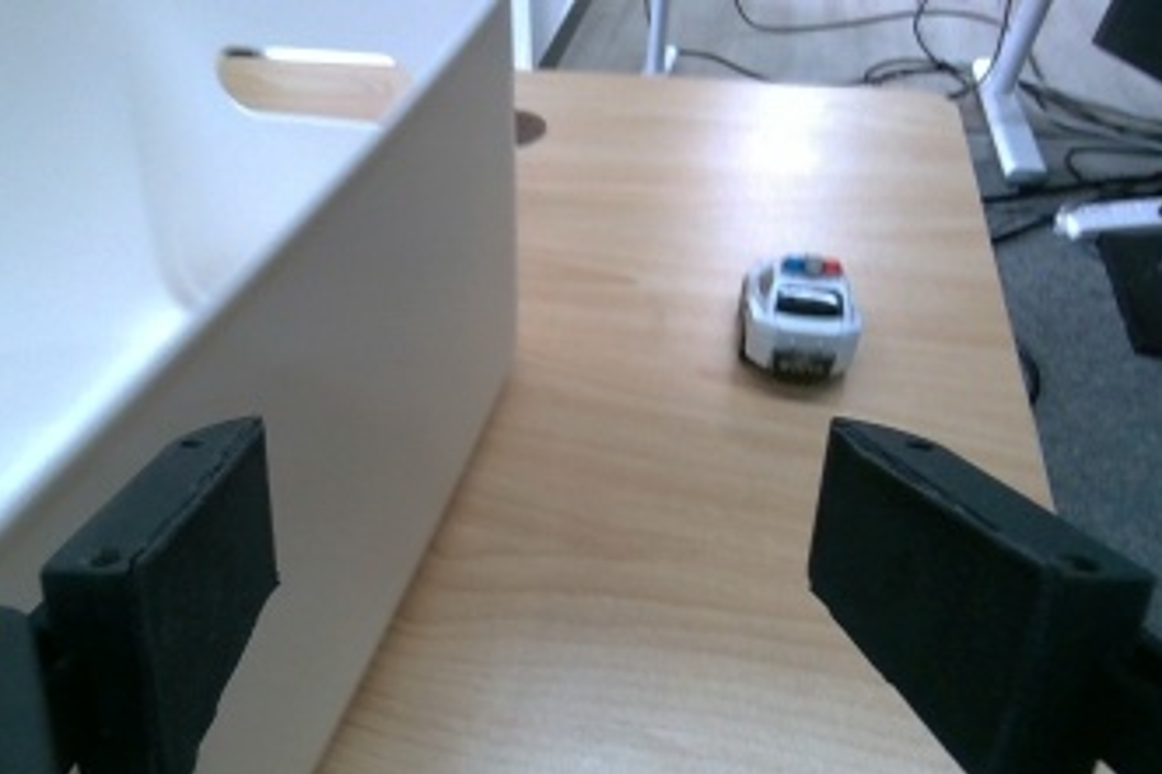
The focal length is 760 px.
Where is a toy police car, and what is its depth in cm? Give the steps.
Location: (799, 309)
Edge pixels: (799, 257), (799, 379)
Apparent size = 379 − 257 = 122 px
Physical size ≈ 4.6 cm
Depth = focal length × physical size ÷ apparent size = 760 × 4.6 ÷ 122 = 28.7 cm
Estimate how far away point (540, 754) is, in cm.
20.5
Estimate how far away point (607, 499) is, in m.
0.262
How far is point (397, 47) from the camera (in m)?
0.263
